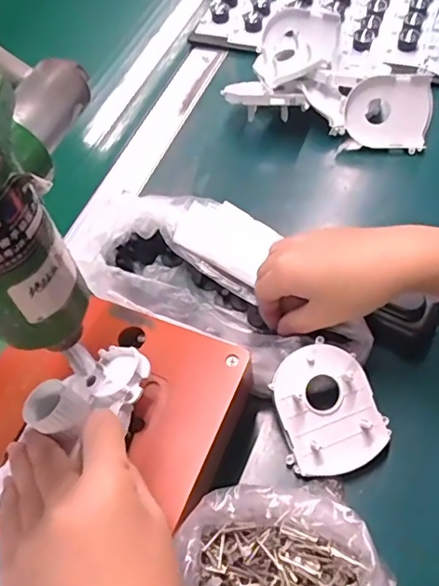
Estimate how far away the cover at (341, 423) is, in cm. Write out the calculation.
Edges: (295, 350), (353, 471)
True size: about 9.0 cm
Size in pixels = sqrt((353 - 295)^2 + (471 - 350)^2) = 134 px
Focal length: about 530 px
Depth = focal length * true size / size in pixels = 530 * 9.0 / 134 = 35.6 cm
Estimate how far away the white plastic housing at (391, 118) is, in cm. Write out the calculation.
Edges: (343, 114), (432, 114)
True size: about 8.4 cm
Size in pixels = 432 - 343 = 89 px
Depth = focal length * true size / size in pixels = 530 * 8.4 / 89 = 50.0 cm
